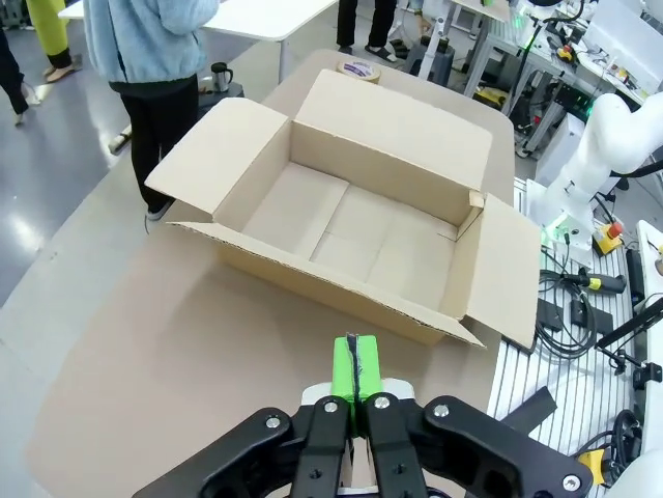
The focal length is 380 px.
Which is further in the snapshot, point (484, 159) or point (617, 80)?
point (617, 80)

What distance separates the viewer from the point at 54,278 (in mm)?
1410

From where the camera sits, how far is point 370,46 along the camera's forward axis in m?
2.742

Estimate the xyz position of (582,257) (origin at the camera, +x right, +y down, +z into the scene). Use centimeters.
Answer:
(70.2, 1.1, 87.5)

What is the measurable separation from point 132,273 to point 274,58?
2436 mm

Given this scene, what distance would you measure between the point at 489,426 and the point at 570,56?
2682 mm

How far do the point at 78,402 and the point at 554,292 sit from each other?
99.6 cm

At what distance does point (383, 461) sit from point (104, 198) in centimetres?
200.5

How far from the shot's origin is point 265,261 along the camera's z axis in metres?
0.516

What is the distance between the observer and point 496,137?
2.829 ft

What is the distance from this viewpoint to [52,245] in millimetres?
1493

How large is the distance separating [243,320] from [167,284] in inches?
5.25

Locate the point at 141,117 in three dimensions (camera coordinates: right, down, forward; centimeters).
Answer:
(-63.7, -46.0, 110.3)

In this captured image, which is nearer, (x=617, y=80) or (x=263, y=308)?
(x=263, y=308)

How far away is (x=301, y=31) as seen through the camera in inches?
114.48

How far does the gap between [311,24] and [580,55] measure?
2327 mm

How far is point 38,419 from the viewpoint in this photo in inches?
15.12

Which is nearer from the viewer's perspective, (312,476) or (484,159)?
(312,476)

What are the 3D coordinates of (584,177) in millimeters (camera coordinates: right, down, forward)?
(616, -182, 745)

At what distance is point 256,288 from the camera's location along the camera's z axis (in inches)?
21.75

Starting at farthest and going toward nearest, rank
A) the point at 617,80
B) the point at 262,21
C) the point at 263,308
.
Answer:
1. the point at 617,80
2. the point at 262,21
3. the point at 263,308

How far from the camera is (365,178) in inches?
26.40

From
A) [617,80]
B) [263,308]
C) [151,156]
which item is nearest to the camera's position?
[263,308]
